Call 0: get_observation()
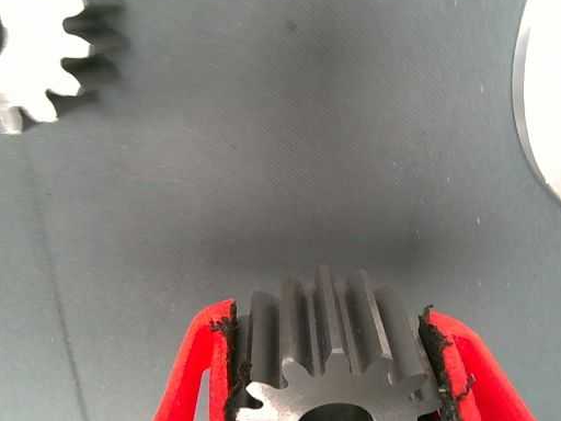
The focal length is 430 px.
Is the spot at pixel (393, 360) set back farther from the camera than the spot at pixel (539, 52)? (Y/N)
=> N
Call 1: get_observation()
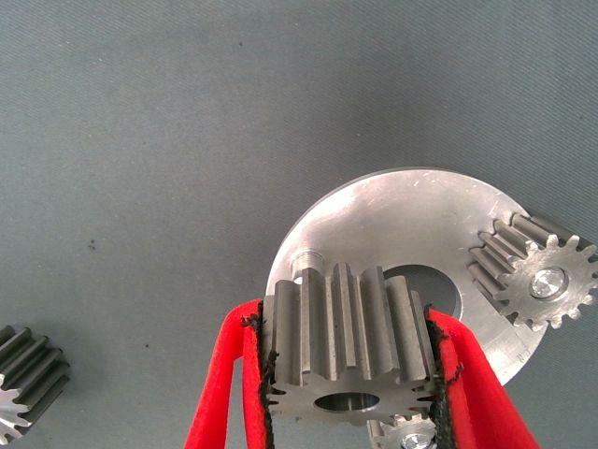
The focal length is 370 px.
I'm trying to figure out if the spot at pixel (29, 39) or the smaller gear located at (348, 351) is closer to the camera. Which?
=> the smaller gear located at (348, 351)
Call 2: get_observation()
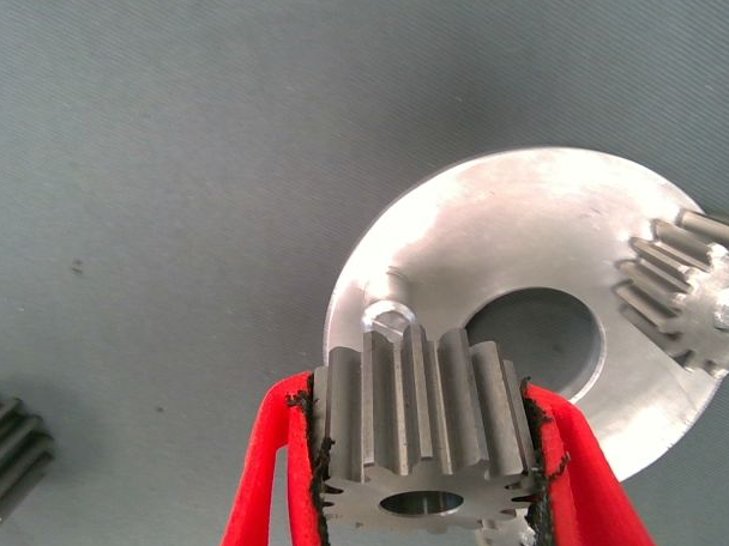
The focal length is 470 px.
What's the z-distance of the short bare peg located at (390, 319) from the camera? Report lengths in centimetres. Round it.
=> approx. 12 cm
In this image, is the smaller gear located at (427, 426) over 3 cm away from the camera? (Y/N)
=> Y
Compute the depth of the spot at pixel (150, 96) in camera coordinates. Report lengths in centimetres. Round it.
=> approx. 14 cm
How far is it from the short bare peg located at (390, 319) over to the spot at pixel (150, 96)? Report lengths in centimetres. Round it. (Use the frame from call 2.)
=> approx. 10 cm
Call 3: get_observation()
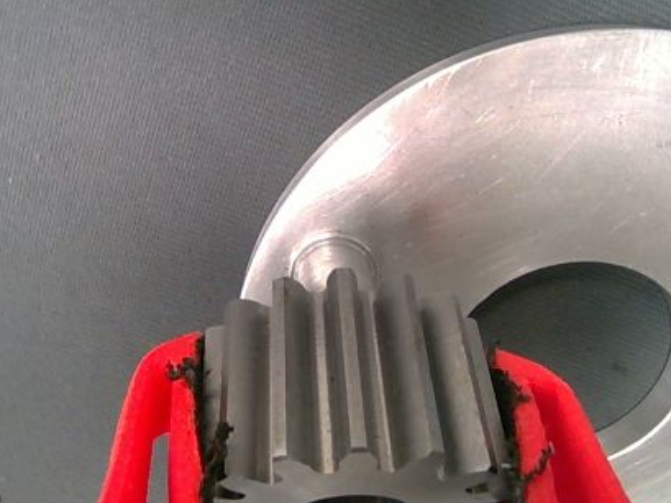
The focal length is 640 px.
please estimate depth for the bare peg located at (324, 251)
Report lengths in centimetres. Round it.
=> approx. 12 cm
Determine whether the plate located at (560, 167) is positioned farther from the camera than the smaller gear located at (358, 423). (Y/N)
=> Y
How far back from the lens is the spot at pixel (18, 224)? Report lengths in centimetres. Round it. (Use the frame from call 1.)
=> approx. 17 cm
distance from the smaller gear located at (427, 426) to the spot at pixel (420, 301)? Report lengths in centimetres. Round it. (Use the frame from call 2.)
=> approx. 8 cm
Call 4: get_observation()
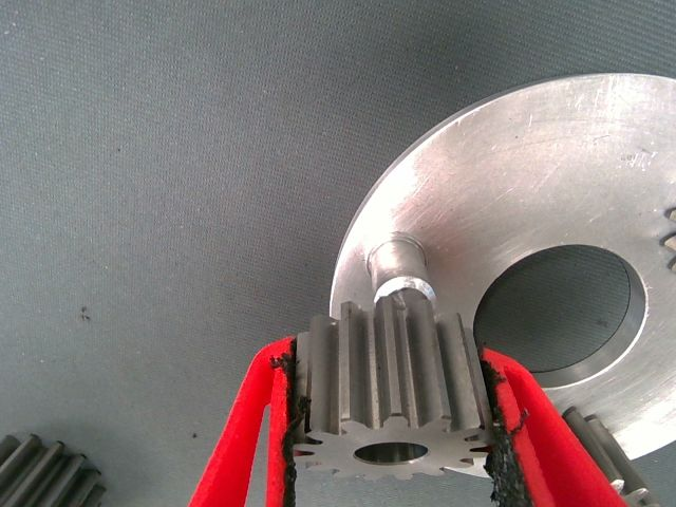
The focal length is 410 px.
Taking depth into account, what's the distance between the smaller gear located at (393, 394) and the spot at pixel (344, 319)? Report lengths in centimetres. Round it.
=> approx. 2 cm
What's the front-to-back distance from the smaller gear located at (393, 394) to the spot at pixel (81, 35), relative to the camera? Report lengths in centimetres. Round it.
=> approx. 3 cm
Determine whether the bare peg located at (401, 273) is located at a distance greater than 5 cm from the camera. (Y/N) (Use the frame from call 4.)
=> Y
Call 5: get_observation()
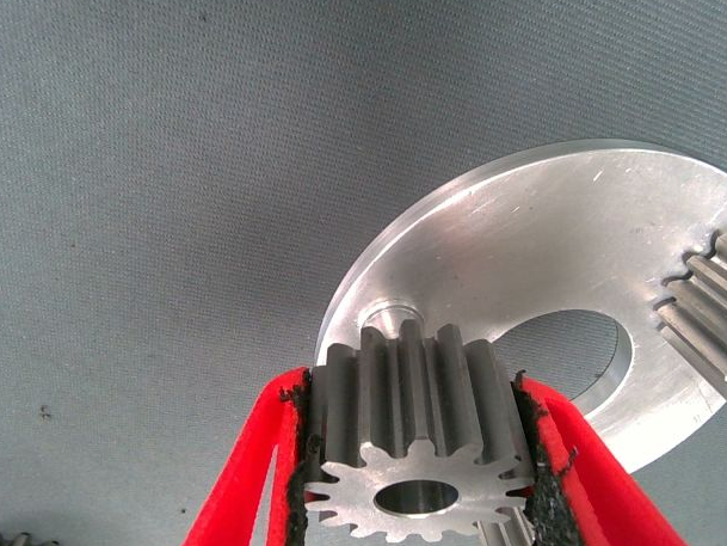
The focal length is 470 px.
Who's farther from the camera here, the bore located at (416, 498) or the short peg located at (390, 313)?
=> the short peg
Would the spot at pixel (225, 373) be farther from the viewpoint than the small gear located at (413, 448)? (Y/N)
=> Y
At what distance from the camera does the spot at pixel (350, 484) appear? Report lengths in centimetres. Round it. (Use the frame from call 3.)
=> approx. 8 cm
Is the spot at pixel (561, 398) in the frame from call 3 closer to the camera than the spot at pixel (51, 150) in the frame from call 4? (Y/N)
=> Y
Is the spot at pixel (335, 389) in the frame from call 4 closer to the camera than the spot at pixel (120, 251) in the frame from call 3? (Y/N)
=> Y
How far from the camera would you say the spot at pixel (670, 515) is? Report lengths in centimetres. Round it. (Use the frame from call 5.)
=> approx. 21 cm
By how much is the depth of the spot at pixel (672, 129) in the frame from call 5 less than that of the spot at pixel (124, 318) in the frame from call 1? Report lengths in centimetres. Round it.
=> 8 cm
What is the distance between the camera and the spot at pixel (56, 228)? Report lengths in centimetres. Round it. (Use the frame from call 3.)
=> approx. 13 cm
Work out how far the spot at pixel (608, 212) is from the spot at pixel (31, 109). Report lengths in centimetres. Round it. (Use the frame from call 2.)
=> approx. 18 cm
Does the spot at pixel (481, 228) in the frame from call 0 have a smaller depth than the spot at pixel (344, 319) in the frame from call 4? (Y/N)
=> N
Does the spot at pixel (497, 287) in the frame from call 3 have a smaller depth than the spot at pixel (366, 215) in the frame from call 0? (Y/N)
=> Y
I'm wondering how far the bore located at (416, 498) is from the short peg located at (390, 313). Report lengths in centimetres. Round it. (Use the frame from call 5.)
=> approx. 4 cm
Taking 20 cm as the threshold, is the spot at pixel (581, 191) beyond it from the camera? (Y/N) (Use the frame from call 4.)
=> N
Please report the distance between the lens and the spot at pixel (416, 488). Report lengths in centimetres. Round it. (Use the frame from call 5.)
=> approx. 9 cm
